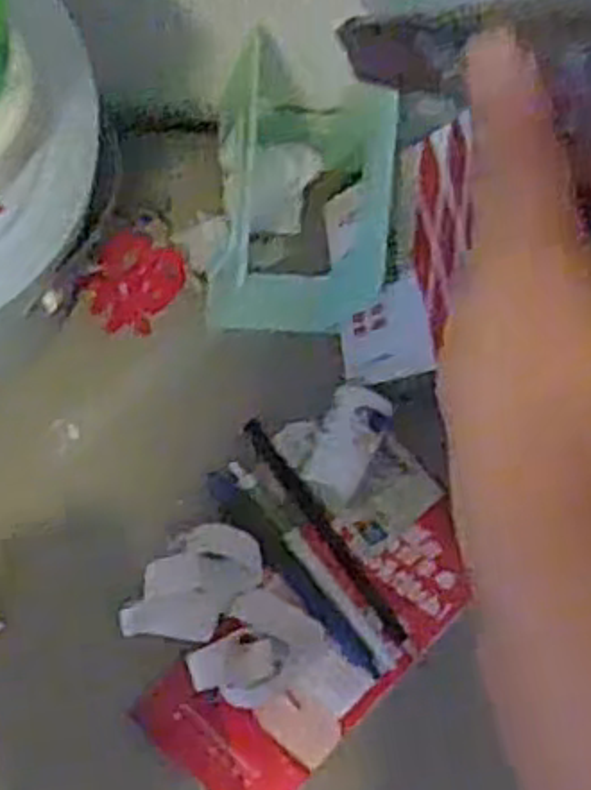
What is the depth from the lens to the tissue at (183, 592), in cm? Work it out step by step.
Opposite edges: (232, 527), (131, 638)
True size parallel to the image plane: about 7.9 cm
Apparent size = sqrt((232 - 131)^2 + (638 - 527)^2) = 150 px
Focal length: about 1080 px
Distance = focal length * true size / apparent size = 1080 * 7.9 / 150 = 56.9 cm
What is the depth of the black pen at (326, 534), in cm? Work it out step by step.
Opposite edges: (246, 422), (406, 641)
True size parallel to the image plane: about 14.4 cm
Apparent size = sqrt((406 - 246)^2 + (641 - 422)^2) = 271 px
Distance = focal length * true size / apparent size = 1080 * 14.4 / 271 = 57.4 cm
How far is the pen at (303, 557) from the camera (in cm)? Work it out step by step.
Opposite edges: (227, 466), (381, 679)
True size parallel to the image plane: about 13.9 cm
Apparent size = sqrt((381 - 227)^2 + (679 - 466)^2) = 263 px
Distance = focal length * true size / apparent size = 1080 * 13.9 / 263 = 57.1 cm
